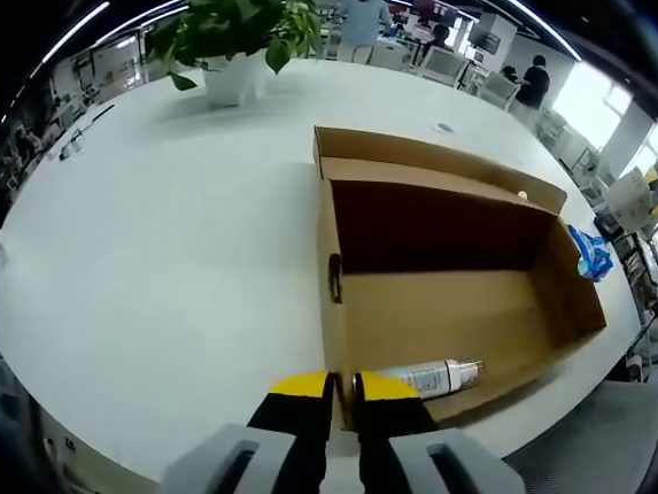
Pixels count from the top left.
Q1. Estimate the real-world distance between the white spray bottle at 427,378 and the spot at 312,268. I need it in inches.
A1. about 5.5 inches

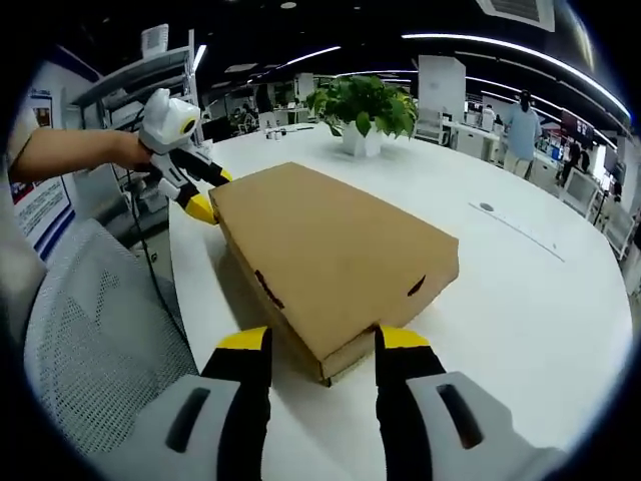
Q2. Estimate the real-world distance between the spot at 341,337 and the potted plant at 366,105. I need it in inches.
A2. about 25.4 inches

